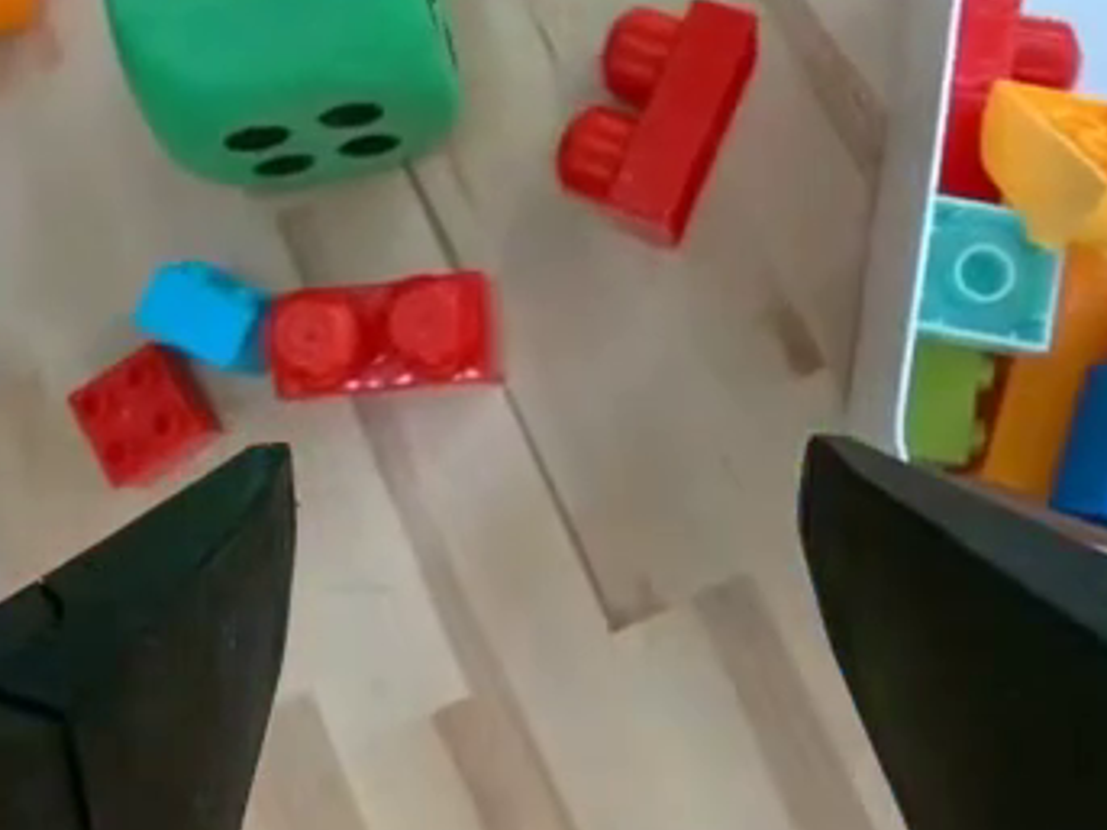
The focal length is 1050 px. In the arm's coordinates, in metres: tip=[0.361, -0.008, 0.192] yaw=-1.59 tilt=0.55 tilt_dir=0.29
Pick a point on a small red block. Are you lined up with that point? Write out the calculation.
Small red block: pixel (143, 411)
Spot straight below the gripper: (634, 498)
Gap right in the picture ≈ -0.139 m
Gap up in the picture ≈ 0.024 m
Picture right, in the arm's axes = (cos(yaw), sin(yaw)) = (cos(-1.59), sin(-1.59)) = (-0.019, -1.000)
Picture up, in the arm's axes = (-sin(yaw), cos(yaw)) = (1.000, -0.019)
Move = gap right × picture right + gap up × picture up = -0.139 × (-0.019, -1.000) + 0.024 × (1.000, -0.019) = (0.027, 0.139) m
Goal = tip + move = (0.361, -0.008) + (0.027, 0.139) = (0.388, 0.131) m
Length of the move = √(0.027² + 0.139²) = 0.142 m
Lined up (within 0.02 m)? 0.142 ≥ 0.02, so no
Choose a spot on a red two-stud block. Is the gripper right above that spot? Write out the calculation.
Red two-stud block: pixel (382, 340)
Spot straight below the gripper: (634, 498)
Gap right in the picture ≈ -0.066 m
Gap up in the picture ≈ 0.042 m
Picture right, in the arm's axes = (cos(yaw), sin(yaw)) = (cos(-1.59), sin(-1.59)) = (-0.019, -1.000)
Picture up, in the arm's axes = (-sin(yaw), cos(yaw)) = (1.000, -0.019)
Move = gap right × picture right + gap up × picture up = -0.066 × (-0.019, -1.000) + 0.042 × (1.000, -0.019) = (0.043, 0.065) m
Goal = tip + move = (0.361, -0.008) + (0.043, 0.065) = (0.404, 0.057) m
Length of the move = √(0.043² + 0.065²) = 0.078 m
Lined up (within 0.02 m)? 0.078 ≥ 0.02, so no
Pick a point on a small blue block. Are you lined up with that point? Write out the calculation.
Small blue block: pixel (198, 311)
Spot straight below the gripper: (634, 498)
Gap right in the picture ≈ -0.118 m
Gap up in the picture ≈ 0.051 m
Picture right, in the arm's axes = (cos(yaw), sin(yaw)) = (cos(-1.59), sin(-1.59)) = (-0.019, -1.000)
Picture up, in the arm's axes = (-sin(yaw), cos(yaw)) = (1.000, -0.019)
Move = gap right × picture right + gap up × picture up = -0.118 × (-0.019, -1.000) + 0.051 × (1.000, -0.019) = (0.053, 0.117) m
Goal = tip + move = (0.361, -0.008) + (0.053, 0.117) = (0.414, 0.109) m
Length of the move = √(0.053² + 0.117²) = 0.128 m
Lined up (within 0.02 m)? 0.128 ≥ 0.02, so no
